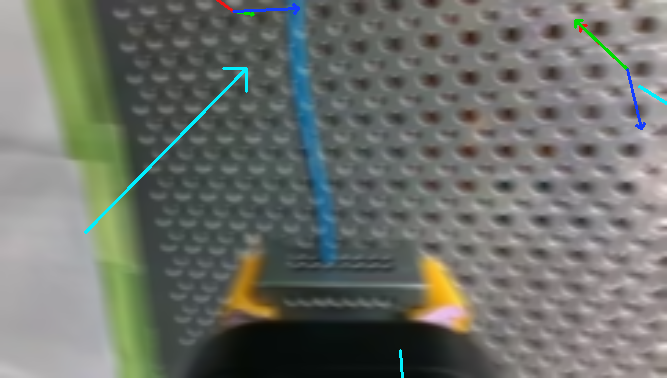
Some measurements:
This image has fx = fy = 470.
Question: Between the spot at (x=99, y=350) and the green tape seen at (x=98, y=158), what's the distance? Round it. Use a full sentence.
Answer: The distance from the spot at (x=99, y=350) to the green tape seen at (x=98, y=158) is 18 centimeters.

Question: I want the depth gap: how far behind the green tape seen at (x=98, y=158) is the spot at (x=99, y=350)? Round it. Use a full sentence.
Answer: Along the depth axis, the spot at (x=99, y=350) lies beyond the green tape seen at (x=98, y=158) by 7 centimeters.

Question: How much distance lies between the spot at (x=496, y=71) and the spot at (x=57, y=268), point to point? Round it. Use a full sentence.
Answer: The Euclidean distance from the spot at (x=496, y=71) to the spot at (x=57, y=268) measures 38 centimeters.

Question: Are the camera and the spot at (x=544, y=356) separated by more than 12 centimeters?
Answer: Yep

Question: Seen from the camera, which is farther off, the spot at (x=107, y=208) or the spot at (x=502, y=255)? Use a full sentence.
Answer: From the camera's viewpoint, the farther of the spot at (x=107, y=208) and the spot at (x=502, y=255) is the spot at (x=107, y=208).

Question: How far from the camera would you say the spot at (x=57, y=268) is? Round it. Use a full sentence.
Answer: Looking through the camera, the spot at (x=57, y=268) is about 40 centimeters away.

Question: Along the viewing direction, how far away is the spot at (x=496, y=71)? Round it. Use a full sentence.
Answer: The z-distance from the camera to the spot at (x=496, y=71) is 25 centimeters.

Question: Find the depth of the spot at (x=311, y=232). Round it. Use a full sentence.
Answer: The z-distance from the camera to the spot at (x=311, y=232) is 31 centimeters.

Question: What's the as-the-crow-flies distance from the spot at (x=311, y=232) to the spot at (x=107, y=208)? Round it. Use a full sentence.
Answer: Taking depth into account, the spot at (x=311, y=232) and the spot at (x=107, y=208) are 16 centimeters apart.

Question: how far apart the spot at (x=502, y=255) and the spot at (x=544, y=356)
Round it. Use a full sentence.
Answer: The direct distance between the spot at (x=502, y=255) and the spot at (x=544, y=356) works out to 7 centimeters.

